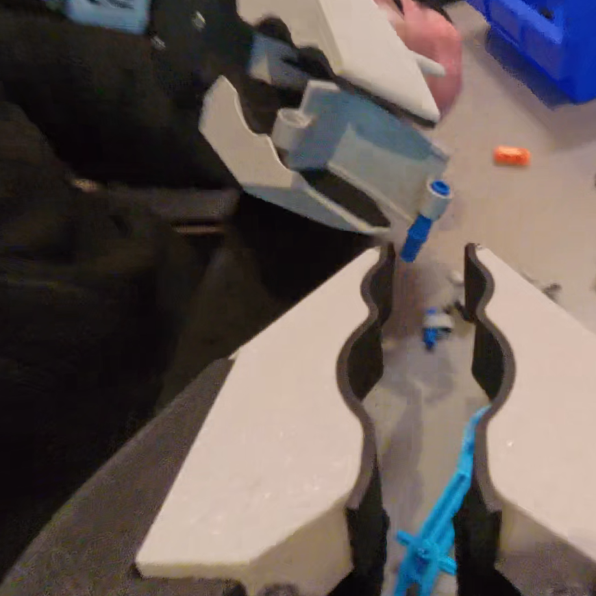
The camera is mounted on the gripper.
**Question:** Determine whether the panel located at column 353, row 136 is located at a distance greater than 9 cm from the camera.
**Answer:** yes

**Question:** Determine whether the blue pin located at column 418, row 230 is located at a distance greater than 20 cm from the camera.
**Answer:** no

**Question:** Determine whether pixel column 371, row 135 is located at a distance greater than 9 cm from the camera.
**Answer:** yes

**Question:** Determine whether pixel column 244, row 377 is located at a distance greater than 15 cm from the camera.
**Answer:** no

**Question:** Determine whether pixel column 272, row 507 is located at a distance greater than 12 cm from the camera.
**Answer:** no

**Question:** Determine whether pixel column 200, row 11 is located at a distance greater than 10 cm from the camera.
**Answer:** yes

